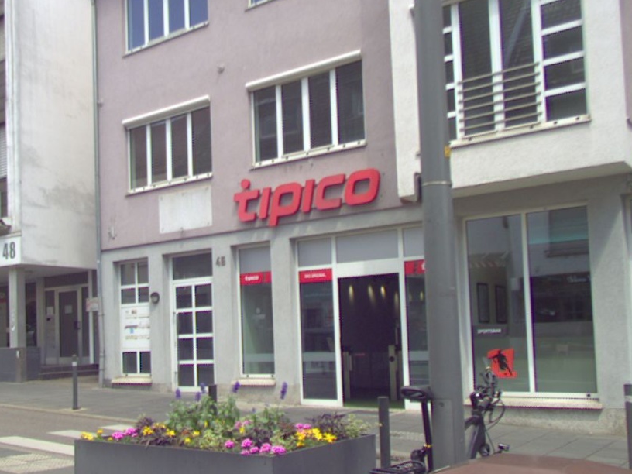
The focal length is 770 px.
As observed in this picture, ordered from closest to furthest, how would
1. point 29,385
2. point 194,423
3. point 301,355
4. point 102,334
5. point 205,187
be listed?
point 194,423, point 301,355, point 205,187, point 29,385, point 102,334

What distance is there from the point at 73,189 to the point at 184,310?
6296 mm

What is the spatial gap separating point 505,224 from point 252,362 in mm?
5089

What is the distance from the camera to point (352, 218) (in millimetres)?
13565

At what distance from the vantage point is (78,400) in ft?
47.4

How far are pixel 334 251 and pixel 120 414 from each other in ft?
15.2

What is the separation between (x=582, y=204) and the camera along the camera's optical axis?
1197cm

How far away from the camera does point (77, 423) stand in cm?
1163

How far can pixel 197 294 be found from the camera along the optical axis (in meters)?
15.4

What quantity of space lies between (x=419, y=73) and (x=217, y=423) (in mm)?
8701

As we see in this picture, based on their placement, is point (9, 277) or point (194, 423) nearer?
point (194, 423)

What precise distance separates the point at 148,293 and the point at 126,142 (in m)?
3.42

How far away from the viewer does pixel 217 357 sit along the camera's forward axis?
17.3 metres

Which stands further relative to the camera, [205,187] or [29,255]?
[29,255]

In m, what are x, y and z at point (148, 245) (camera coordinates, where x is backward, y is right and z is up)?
(-15.93, -3.50, -0.16)

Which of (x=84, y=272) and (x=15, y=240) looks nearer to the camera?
(x=15, y=240)

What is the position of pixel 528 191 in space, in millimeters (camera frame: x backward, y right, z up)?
(-12189, 3013, 621)

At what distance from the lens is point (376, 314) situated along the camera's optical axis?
19.8 m

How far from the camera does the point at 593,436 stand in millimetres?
11207

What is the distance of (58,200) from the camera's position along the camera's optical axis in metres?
19.3

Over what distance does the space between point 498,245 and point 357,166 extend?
2.85 m

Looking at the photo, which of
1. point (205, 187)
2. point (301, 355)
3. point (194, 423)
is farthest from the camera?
point (205, 187)

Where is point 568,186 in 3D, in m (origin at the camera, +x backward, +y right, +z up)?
(-11.89, 3.47, 0.67)
